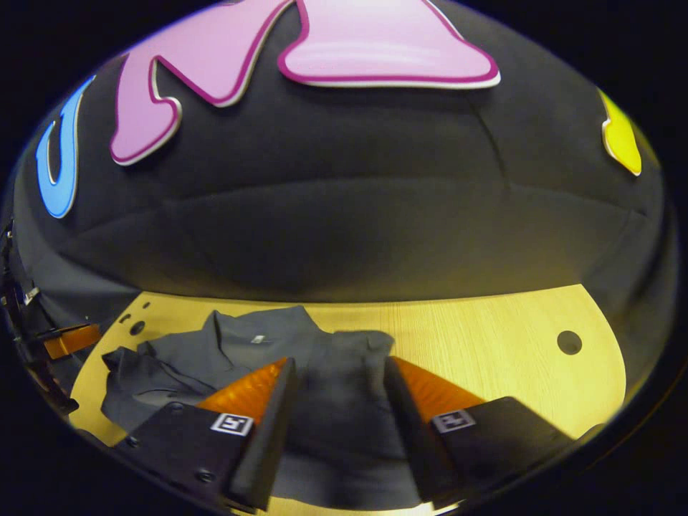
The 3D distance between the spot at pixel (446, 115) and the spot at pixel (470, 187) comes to 7.7 cm.
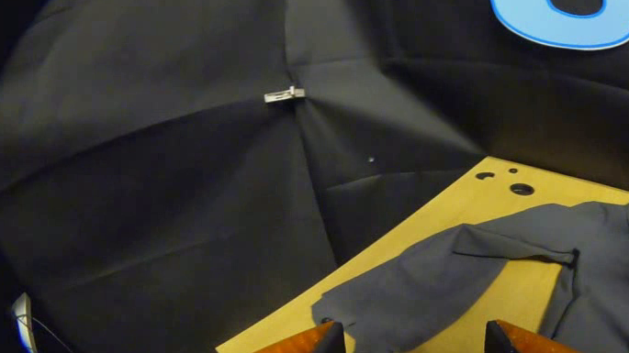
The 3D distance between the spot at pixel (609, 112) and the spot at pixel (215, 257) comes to 93.2 cm.
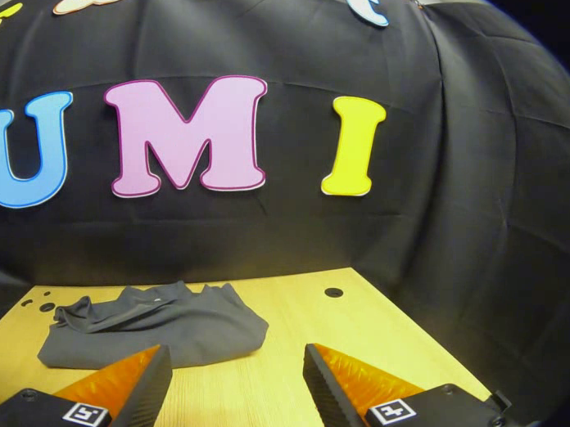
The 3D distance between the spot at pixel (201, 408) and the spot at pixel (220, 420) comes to 4.3 cm.
